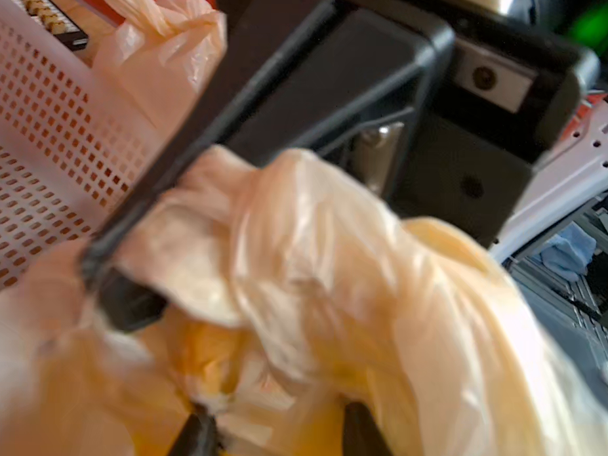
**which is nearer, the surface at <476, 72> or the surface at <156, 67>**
The surface at <476, 72>

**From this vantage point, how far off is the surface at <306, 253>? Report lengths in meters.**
0.076m

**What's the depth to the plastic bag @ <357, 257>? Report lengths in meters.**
0.077m

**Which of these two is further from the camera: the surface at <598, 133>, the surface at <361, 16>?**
The surface at <598, 133>

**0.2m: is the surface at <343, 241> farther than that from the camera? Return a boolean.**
False

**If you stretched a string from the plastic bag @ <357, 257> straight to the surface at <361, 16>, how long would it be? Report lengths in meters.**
0.052m

